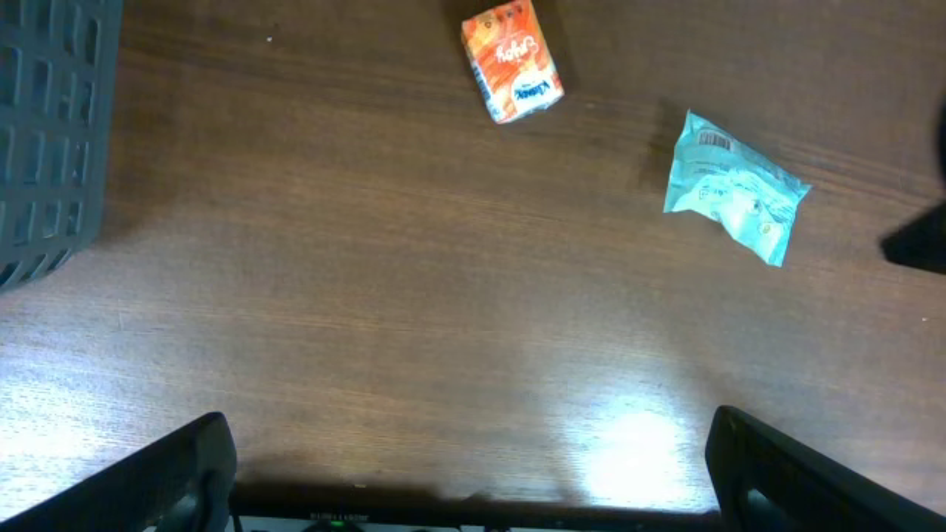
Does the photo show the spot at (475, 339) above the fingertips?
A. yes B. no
A
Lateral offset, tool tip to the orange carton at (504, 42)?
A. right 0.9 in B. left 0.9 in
A
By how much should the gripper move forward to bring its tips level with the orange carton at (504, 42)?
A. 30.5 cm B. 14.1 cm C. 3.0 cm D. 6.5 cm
A
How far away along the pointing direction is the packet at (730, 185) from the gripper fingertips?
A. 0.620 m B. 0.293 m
B
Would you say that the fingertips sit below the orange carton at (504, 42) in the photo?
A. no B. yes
B
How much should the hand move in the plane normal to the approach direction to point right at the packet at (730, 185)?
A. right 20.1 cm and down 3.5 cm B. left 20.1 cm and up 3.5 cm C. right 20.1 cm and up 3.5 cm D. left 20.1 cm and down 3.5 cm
A
